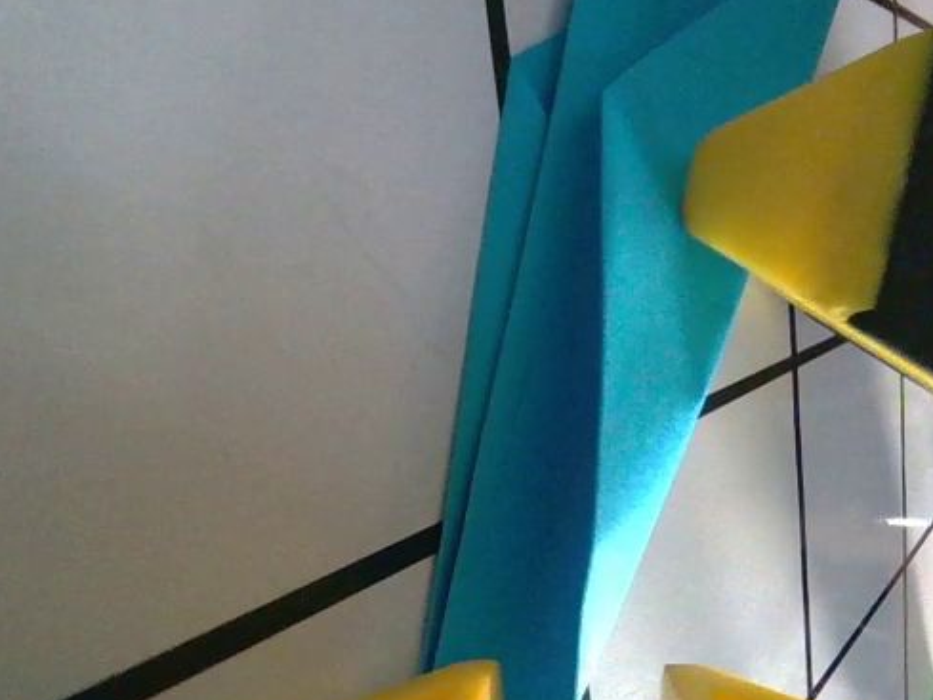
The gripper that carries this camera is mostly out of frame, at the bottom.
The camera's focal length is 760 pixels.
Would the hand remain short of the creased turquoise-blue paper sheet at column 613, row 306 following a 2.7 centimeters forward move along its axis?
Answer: yes
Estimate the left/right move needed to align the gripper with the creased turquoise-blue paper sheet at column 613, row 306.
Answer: right 0.5 centimeters
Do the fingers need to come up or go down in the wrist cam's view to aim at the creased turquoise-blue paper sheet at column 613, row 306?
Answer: up
